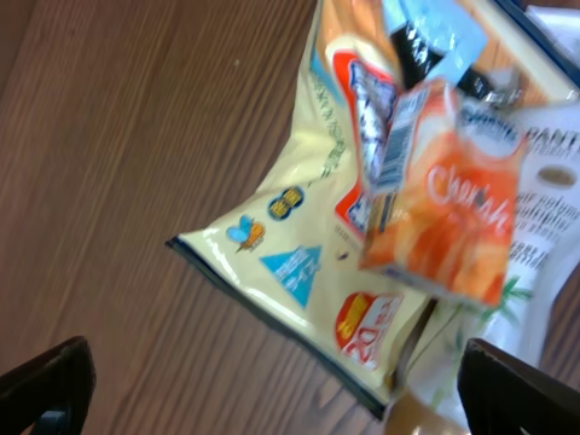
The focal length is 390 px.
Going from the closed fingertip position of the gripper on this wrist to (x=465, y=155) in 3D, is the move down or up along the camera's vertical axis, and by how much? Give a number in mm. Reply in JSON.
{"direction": "up", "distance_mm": 56}

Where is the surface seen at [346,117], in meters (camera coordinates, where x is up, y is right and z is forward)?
(0.044, 0.024, 0.173)

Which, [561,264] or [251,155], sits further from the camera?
[251,155]

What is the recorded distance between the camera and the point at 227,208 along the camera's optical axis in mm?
255

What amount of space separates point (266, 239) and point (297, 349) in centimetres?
7.8

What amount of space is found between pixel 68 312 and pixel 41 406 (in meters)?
0.262

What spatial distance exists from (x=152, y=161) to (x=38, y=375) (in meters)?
0.227

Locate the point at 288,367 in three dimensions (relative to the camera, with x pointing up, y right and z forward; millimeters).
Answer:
(-89, -1, 231)

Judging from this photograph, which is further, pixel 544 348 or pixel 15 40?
pixel 15 40

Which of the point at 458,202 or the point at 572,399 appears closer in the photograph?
the point at 572,399

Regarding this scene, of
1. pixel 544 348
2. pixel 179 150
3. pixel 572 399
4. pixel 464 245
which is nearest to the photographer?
pixel 572 399

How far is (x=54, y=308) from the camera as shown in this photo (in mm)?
306

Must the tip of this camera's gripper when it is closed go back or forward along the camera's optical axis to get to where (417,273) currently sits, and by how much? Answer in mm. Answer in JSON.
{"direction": "forward", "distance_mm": 36}

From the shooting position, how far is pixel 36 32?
13.48 inches

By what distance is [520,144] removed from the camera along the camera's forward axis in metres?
0.155

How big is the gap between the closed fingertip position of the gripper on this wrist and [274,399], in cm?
15.6

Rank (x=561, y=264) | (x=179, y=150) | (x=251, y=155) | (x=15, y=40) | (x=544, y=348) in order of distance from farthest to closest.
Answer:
1. (x=15, y=40)
2. (x=179, y=150)
3. (x=251, y=155)
4. (x=544, y=348)
5. (x=561, y=264)

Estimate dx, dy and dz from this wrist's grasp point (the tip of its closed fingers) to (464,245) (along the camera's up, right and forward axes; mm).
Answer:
(25, 64, 42)

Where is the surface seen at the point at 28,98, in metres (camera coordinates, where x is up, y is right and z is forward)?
(0.107, -0.235, 0.339)

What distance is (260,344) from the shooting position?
0.238 meters

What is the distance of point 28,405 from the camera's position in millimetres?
69

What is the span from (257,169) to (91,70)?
0.181m

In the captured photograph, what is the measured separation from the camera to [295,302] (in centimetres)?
18.5

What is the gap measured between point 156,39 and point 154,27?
1.1cm

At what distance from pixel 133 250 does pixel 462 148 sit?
9.05 inches

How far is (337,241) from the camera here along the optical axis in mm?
185

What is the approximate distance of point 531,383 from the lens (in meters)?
0.072
